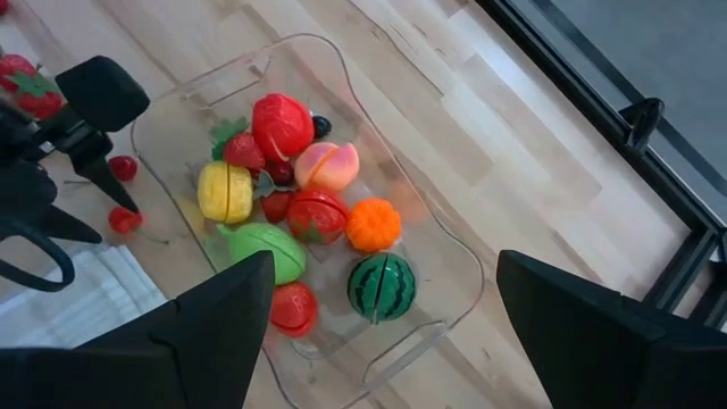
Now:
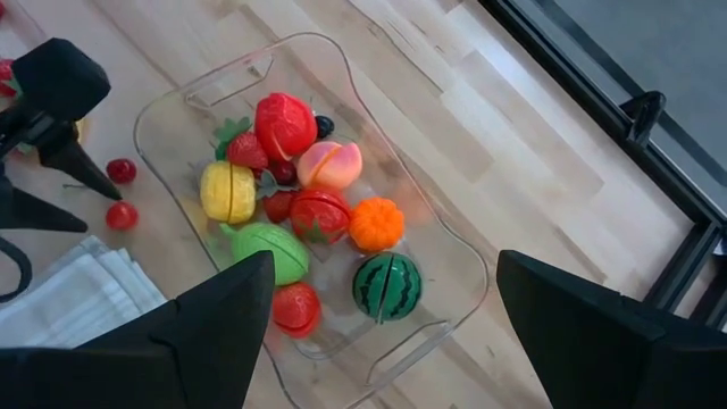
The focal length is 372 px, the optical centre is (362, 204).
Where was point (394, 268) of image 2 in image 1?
[388, 269]
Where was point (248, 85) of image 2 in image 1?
[247, 85]
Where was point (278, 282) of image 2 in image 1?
[277, 282]
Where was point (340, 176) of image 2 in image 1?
[337, 177]
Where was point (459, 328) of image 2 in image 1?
[454, 329]
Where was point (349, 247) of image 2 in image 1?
[346, 247]
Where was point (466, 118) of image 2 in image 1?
[466, 121]
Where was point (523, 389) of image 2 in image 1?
[518, 391]
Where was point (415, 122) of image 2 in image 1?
[415, 124]
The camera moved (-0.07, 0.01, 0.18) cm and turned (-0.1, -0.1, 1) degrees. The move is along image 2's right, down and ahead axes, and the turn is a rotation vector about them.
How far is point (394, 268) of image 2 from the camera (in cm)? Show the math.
In image 1: (388, 269)
Lens distortion: small
With the camera's turn undone = (388, 269) rotated by (0.1, 0.1, -1) degrees = (390, 268)
Parallax in x = 390 - 394 = -4 px, too small to triangulate
Depth: about 31.1 cm
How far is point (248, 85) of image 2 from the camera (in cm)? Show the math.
In image 1: (247, 85)
Lens distortion: small
With the camera's turn undone = (247, 85) rotated by (0.1, 0.1, -1) degrees = (246, 86)
Parallax in x = 246 - 248 = -2 px, too small to triangulate
Depth: about 38.6 cm
